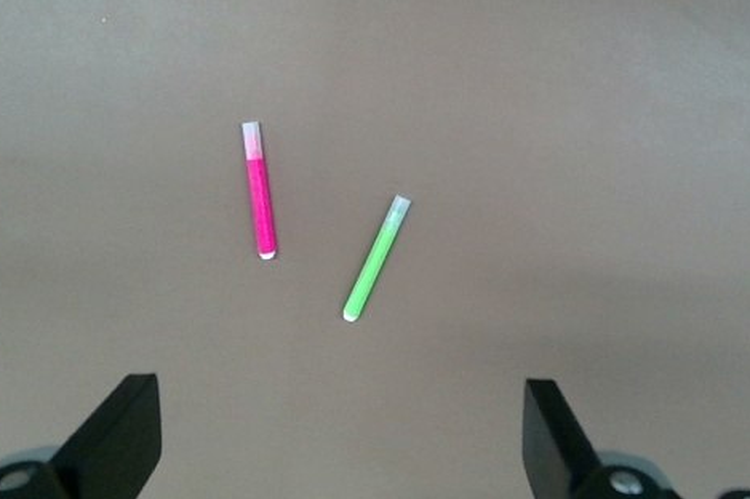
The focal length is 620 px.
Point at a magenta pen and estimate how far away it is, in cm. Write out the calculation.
Pixel: (259, 191)
Endpoints: (250, 121), (268, 258)
Apparent span = √((268 - 250)² + (258 - 121)²) = 138 px
True span ≈ 13.2 cm
Distance = focal length · true span / apparent span = 620 · 13.2 / 138 = 59.3 cm
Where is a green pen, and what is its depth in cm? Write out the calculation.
Pixel: (376, 258)
Endpoints: (347, 320), (404, 197)
Apparent span = √((404 - 347)² + (320 - 197)²) = 136 px
True span ≈ 13.4 cm
Distance = focal length · true span / apparent span = 620 · 13.4 / 136 = 61.1 cm
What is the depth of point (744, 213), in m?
0.619
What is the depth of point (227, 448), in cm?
62.4
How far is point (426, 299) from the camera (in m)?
0.616
